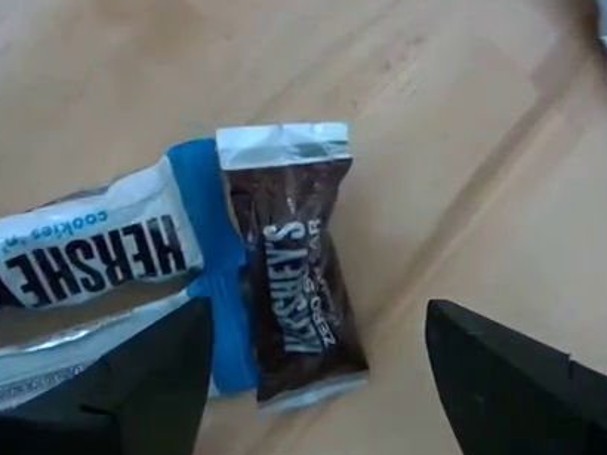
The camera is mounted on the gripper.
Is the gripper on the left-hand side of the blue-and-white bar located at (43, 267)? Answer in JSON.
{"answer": false}

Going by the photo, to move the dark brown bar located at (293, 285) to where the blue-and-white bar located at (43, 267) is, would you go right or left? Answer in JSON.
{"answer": "left"}

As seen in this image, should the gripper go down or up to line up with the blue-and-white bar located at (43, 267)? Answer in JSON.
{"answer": "up"}

